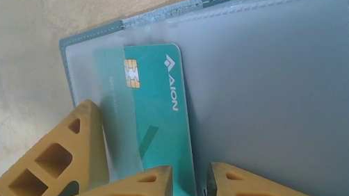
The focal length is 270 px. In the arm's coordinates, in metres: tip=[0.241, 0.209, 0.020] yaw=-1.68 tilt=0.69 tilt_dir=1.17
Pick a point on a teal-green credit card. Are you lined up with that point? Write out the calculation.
Teal-green credit card: at (152, 114)
Where the gripper would land, going straight down: (195, 173)
Error right in the picture ≈ -0.020 m
Error up in the picture ≈ 0.017 m
Picture right, in the arm's axes = (cos(yaw), sin(yaw)) = (cos(-1.68), sin(-1.68)) = (-0.109, -0.994)
Picture up, in the arm's axes = (-sin(yaw), cos(yaw)) = (0.994, -0.109)
Move = error right * picture right + error up * picture up = -0.020 * (-0.109, -0.994) + 0.017 * (0.994, -0.109) = (0.019, 0.018) m
Target = tip + move = (0.241, 0.209) + (0.019, 0.018) = (0.260, 0.227) m
Length of the move = sqrt(0.019^2 + 0.018^2) = 0.026 m
Lined up (within 0.02 m)? 0.026 >= 0.02, so no
